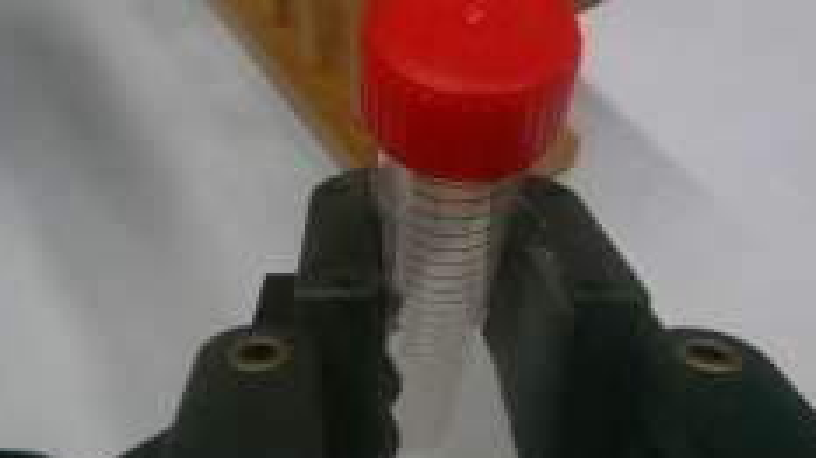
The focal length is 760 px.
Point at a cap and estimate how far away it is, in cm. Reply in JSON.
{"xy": [471, 29], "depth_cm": 6.0}
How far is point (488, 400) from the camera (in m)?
0.210
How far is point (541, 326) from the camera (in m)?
0.080
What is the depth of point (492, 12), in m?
0.061
